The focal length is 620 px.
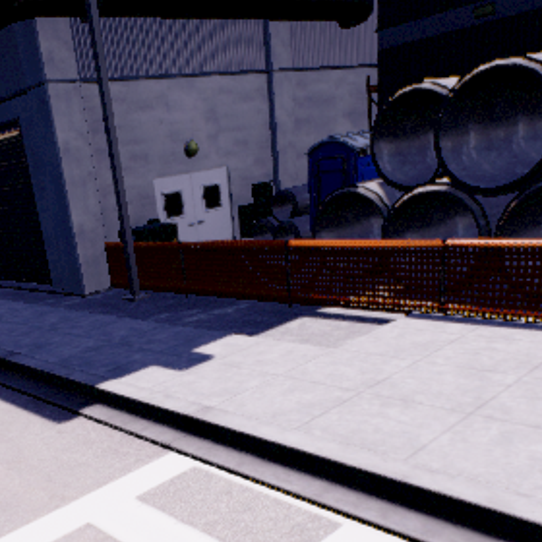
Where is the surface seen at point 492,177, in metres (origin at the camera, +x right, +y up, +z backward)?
(3.71, 1.45, -12.39)

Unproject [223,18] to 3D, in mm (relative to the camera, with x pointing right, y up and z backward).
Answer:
(-1471, 6396, -18144)

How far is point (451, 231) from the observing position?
583 inches

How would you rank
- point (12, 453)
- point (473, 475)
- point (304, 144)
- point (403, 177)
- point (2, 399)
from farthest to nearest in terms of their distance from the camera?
1. point (304, 144)
2. point (403, 177)
3. point (2, 399)
4. point (12, 453)
5. point (473, 475)

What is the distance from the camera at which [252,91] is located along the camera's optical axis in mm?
20650

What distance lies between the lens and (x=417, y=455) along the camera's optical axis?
5797 millimetres

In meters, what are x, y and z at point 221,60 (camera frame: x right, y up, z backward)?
(-1.64, 5.81, -19.61)

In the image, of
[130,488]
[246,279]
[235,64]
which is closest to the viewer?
[130,488]

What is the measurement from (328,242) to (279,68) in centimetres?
1104

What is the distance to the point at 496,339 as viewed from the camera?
8.97 m

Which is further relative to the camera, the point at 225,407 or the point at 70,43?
the point at 70,43

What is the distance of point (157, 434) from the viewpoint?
7.07 metres

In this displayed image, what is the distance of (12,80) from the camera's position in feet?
53.4

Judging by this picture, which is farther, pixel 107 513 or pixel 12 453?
pixel 12 453

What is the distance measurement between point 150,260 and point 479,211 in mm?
7157

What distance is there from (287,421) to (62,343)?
5.74 m

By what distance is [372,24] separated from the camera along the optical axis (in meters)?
25.2

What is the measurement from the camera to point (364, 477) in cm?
557

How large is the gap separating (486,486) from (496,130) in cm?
963

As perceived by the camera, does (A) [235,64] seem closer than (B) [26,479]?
No

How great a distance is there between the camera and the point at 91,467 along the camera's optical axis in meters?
6.45

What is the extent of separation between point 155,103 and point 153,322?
8.08 meters

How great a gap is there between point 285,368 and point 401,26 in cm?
1423
